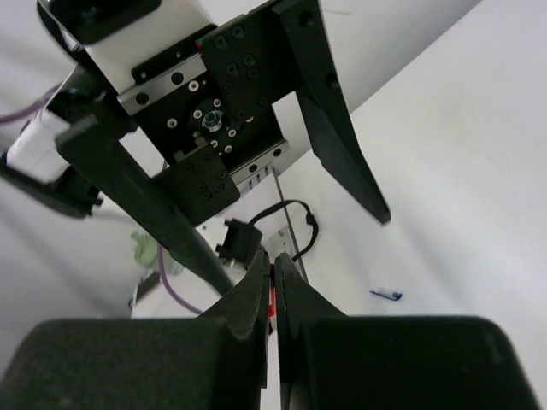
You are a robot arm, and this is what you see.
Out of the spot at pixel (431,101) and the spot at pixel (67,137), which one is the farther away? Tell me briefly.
Looks like the spot at pixel (431,101).

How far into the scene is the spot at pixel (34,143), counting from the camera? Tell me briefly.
About 0.348 metres.

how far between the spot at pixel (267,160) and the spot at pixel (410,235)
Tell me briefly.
It's about 0.349 metres.

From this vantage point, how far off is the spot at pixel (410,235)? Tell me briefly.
Somewhere near 0.507 metres.

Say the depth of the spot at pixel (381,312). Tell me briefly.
The camera is 0.478 metres from the spot at pixel (381,312).

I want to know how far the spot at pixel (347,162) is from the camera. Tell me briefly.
0.193 metres.

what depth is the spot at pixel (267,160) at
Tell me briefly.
Maybe 0.236 metres.

